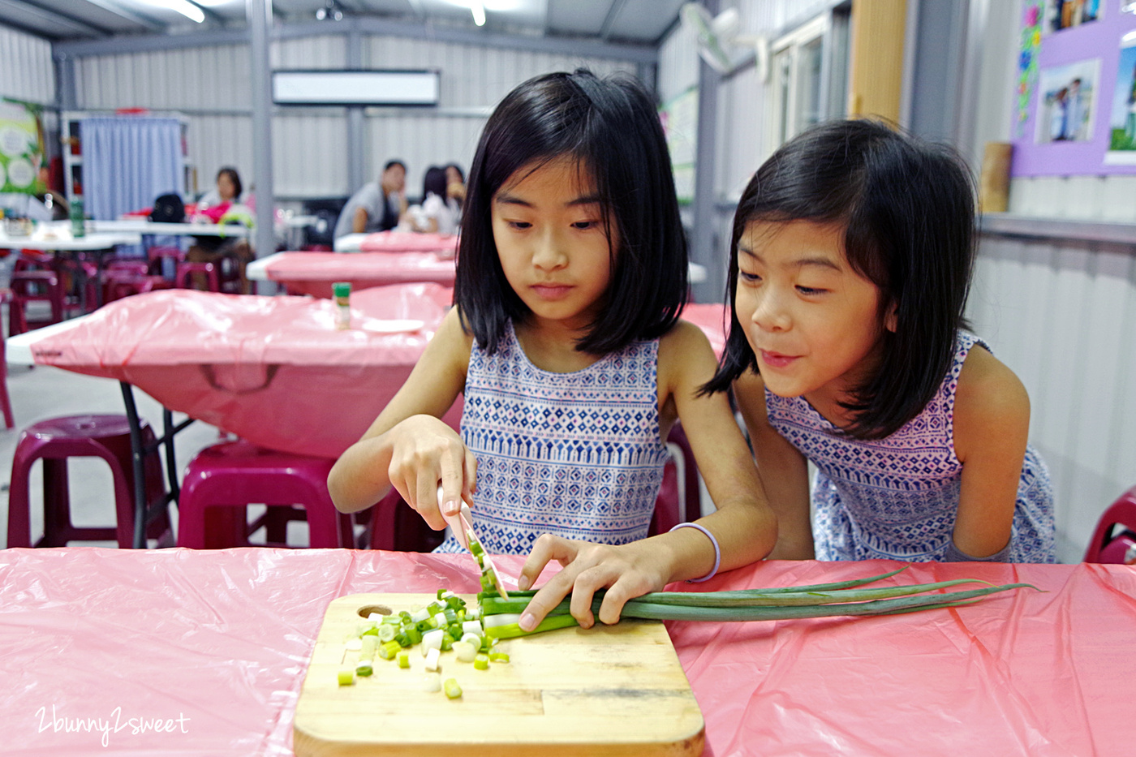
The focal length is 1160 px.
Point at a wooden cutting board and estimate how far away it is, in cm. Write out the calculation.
Location: (501, 697)
Edge pixels: (300, 694), (692, 697)
Span in pixels = sqrt((692 - 300)**2 + (697 - 694)**2) = 392 px
Actual span ~ 26.9 cm
Depth = focal length * actual span / span in pixels = 1160 * 26.9 / 392 = 79.6 cm
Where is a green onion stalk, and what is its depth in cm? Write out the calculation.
Location: (750, 603)
Edge pixels: (482, 612), (1031, 584)
Span in pixels = sqrt((1031 - 482)**2 + (612 - 584)**2) = 550 px
Actual span ~ 42.5 cm
Depth = focal length * actual span / span in pixels = 1160 * 42.5 / 550 = 89.6 cm
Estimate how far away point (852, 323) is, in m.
1.02
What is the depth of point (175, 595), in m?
0.92
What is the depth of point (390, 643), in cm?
83.4
